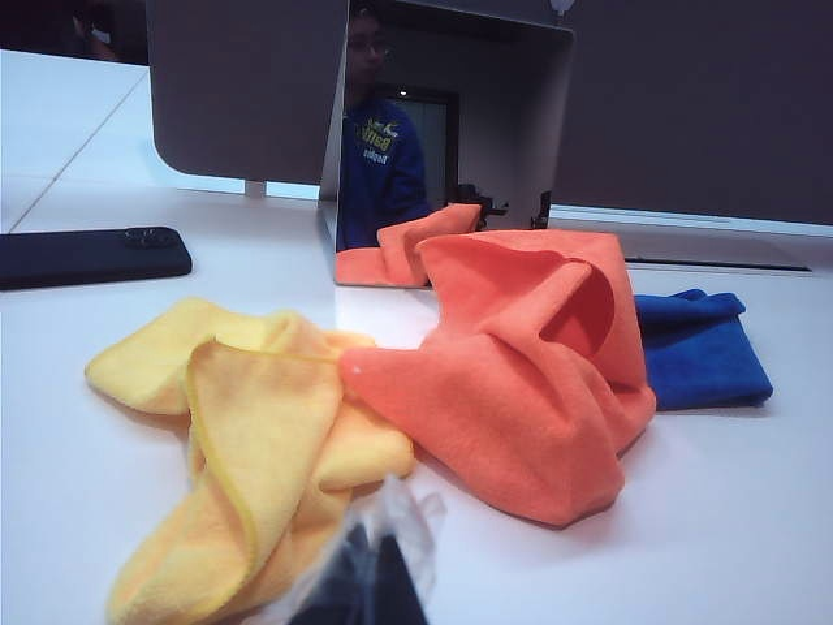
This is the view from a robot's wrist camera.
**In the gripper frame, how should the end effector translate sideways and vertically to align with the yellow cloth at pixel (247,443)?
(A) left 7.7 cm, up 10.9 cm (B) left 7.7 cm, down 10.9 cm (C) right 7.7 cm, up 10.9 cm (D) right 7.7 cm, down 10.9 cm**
B

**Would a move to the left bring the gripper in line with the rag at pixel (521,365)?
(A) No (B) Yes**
A

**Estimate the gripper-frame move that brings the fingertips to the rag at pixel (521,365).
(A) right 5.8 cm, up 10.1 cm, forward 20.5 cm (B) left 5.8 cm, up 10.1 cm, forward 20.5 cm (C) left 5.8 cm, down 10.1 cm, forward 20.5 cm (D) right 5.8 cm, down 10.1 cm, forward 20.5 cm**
D

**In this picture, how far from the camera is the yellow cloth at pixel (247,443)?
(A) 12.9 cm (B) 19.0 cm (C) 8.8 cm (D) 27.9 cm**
D

